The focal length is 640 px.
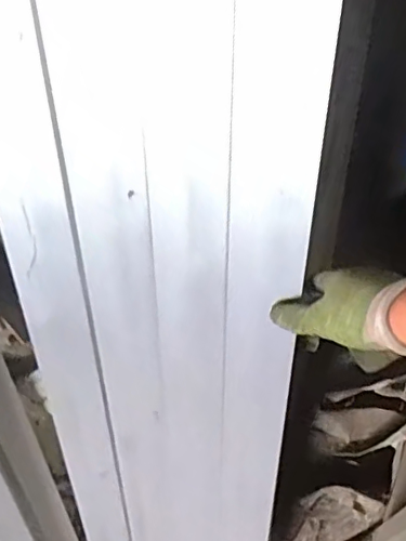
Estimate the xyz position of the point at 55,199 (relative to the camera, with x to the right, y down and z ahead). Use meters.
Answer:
(-0.148, -0.067, 0.678)

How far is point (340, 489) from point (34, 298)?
0.752 metres

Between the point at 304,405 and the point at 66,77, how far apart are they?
30.99 inches

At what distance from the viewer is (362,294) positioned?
1.954 feet

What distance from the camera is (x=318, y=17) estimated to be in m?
0.537

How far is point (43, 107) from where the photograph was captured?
0.622 m

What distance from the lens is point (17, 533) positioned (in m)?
0.972

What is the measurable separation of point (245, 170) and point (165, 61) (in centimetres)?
11.4

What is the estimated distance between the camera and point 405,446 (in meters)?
1.181

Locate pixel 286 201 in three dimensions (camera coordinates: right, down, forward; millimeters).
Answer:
(79, -61, 627)

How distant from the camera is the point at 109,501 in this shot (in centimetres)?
99.5

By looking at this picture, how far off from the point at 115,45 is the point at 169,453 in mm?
548

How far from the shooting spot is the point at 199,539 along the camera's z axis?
1.011 meters

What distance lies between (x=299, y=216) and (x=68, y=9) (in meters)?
0.262

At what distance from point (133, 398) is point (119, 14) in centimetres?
46.5

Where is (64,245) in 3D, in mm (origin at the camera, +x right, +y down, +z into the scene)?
(-148, -23, 711)

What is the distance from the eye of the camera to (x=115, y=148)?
0.635 metres

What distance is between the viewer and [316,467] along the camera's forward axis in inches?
49.21
